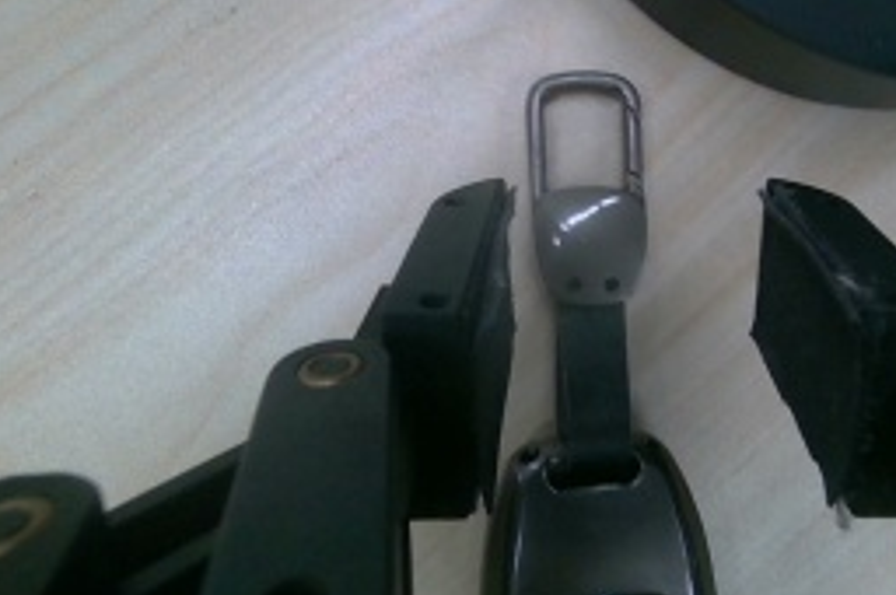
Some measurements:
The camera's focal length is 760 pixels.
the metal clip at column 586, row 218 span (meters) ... 0.043
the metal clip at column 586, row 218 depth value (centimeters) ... 13.4
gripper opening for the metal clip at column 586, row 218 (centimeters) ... 2.0
